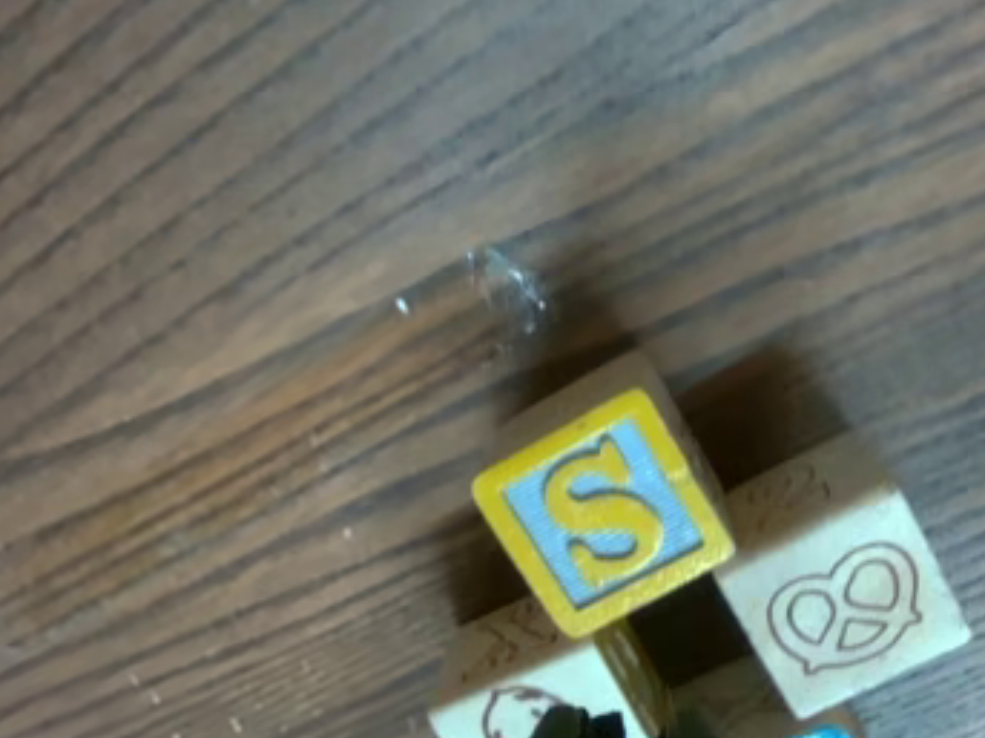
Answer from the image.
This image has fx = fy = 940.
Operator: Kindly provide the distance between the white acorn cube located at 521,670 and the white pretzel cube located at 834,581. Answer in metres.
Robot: 0.050 metres
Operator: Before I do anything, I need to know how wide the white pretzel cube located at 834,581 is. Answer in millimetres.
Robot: 30 millimetres
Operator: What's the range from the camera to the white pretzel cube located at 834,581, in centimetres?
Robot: 13.8 centimetres
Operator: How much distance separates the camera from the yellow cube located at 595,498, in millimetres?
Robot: 137 millimetres
